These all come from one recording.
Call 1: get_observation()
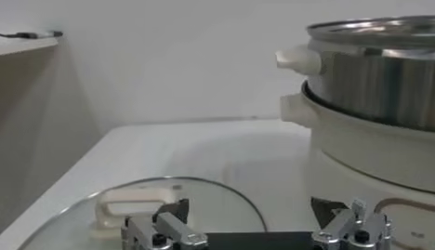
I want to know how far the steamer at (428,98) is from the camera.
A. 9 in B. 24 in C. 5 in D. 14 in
A
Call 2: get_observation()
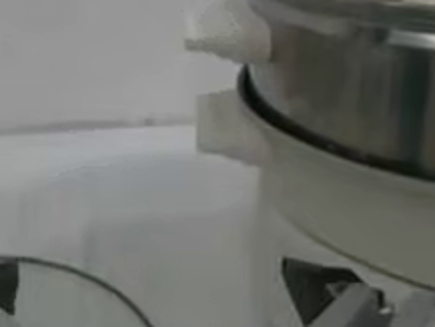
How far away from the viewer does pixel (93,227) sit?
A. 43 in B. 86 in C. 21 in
C
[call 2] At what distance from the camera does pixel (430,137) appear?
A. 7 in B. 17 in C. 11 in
C
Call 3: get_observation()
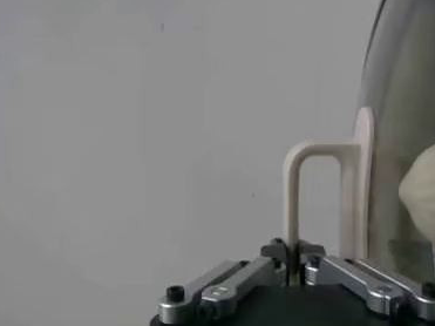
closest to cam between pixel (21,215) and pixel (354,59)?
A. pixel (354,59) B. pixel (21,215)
A
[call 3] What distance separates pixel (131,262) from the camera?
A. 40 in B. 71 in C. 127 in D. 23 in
D
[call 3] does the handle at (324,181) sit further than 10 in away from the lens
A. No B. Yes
B
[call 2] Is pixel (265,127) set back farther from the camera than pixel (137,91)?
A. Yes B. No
B
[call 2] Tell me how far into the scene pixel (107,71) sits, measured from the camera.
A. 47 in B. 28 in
B
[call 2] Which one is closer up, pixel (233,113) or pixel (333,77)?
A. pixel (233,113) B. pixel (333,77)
B
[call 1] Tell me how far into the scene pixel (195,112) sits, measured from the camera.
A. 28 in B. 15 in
A
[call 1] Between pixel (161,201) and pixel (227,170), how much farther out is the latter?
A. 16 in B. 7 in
B
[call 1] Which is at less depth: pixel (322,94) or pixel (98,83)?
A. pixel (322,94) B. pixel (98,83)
A
